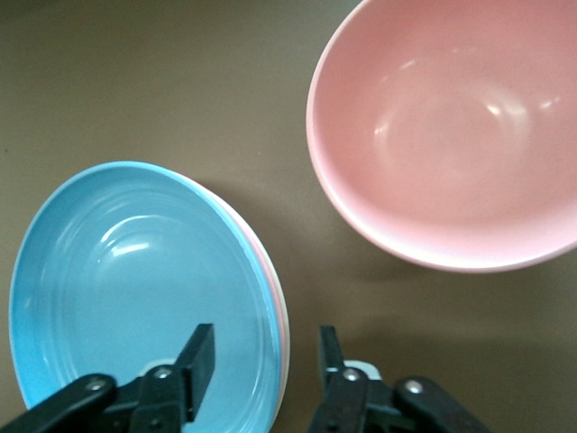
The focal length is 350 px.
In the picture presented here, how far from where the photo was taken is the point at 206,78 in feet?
0.80

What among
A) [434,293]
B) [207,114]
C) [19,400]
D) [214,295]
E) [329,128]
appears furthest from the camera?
[19,400]

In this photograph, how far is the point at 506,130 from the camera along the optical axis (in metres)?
0.18

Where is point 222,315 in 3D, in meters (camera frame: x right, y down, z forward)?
(-0.042, 0.060, 0.214)

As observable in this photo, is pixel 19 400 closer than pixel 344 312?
No

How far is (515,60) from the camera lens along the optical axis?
0.17 meters

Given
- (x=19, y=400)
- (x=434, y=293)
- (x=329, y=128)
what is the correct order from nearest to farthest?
(x=329, y=128) → (x=434, y=293) → (x=19, y=400)

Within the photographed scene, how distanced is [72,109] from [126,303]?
164 mm

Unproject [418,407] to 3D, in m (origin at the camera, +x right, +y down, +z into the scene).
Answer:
(0.036, 0.053, 0.097)

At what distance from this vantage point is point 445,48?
0.603 ft

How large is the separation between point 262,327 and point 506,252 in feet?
0.43

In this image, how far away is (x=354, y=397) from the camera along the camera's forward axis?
0.10 meters

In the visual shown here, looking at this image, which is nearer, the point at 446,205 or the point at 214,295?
the point at 446,205

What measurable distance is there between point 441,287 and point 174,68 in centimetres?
23.2

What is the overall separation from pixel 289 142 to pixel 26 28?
26.5 cm

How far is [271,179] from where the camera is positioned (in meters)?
0.22

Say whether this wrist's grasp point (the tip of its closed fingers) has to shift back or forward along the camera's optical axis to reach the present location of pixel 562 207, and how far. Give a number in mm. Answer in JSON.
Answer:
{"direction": "back", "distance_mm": 21}

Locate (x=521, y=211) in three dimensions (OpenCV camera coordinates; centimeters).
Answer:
(10.6, -0.3, 15.9)

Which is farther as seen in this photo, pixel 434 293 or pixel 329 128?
pixel 434 293

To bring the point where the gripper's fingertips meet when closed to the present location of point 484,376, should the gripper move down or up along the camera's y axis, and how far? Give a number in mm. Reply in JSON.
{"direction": "down", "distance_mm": 25}

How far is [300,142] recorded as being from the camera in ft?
0.72

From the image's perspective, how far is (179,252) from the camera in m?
0.22

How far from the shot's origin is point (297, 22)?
0.23 metres

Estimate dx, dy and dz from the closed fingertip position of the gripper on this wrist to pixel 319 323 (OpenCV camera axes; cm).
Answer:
(2.8, 0.4, 4.7)

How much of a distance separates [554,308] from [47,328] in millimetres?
311

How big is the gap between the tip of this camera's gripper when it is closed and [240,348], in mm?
52

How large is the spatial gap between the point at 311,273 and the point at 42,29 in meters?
0.30
